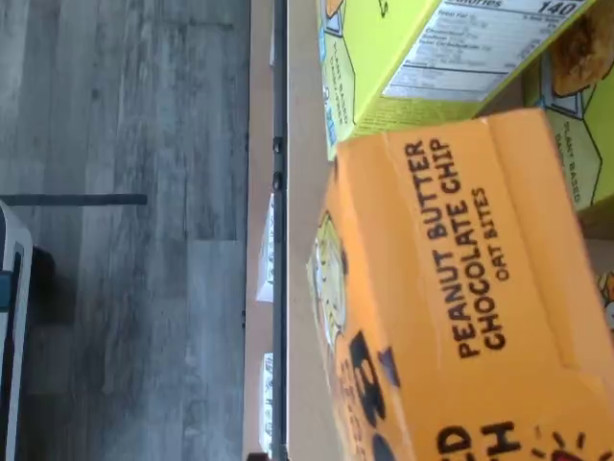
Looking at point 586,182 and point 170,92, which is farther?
point 170,92

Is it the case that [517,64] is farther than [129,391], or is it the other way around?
[129,391]

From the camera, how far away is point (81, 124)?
1.015 metres

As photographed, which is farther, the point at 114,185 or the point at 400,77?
the point at 114,185

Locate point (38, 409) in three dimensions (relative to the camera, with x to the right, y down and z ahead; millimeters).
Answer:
(-423, 258, 892)

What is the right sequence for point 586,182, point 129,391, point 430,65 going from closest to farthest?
point 430,65
point 586,182
point 129,391

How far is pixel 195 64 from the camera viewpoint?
3.509 feet

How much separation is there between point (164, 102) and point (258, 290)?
0.423 metres

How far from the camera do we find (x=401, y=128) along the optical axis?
24.6 cm

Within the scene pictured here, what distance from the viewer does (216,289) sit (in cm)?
96.7

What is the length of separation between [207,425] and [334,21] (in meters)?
0.780

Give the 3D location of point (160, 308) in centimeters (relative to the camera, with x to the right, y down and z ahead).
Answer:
(-25.3, 11.1, 94.8)

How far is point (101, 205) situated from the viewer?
0.981m

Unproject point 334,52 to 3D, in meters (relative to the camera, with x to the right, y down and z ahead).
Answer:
(0.009, -0.084, 0.257)

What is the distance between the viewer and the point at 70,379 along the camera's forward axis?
907mm

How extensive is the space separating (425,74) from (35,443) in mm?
896

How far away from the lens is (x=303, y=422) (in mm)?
253

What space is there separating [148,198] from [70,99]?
0.752 feet

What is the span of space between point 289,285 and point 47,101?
0.919 m

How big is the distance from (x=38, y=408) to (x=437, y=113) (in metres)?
0.868

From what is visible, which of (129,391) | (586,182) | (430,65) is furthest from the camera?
(129,391)

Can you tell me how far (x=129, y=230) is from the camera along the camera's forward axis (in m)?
0.975

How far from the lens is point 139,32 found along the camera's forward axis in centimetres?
107.4
